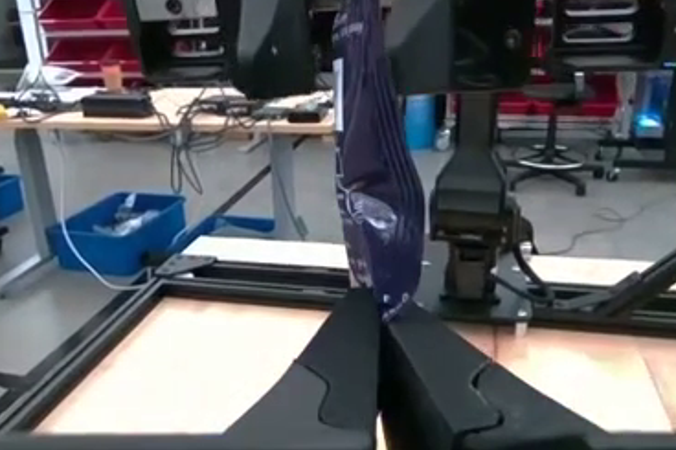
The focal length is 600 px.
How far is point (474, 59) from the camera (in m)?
0.175
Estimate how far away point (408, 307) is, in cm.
9.5
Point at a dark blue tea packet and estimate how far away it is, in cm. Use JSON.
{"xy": [377, 177], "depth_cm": 10.3}
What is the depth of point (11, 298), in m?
2.522
